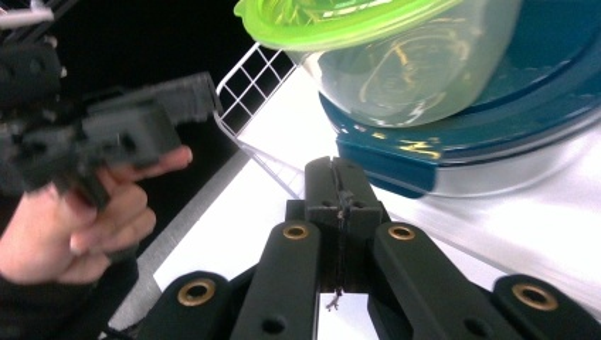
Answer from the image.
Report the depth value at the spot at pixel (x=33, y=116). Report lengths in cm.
17.8 centimeters.
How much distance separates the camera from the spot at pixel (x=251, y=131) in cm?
30.9 centimeters.
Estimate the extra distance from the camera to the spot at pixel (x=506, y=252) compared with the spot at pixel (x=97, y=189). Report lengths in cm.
10.7 centimeters.
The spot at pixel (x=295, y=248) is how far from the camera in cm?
6.7 centimeters.
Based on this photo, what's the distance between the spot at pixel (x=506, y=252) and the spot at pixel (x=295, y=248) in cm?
32.1 centimeters.
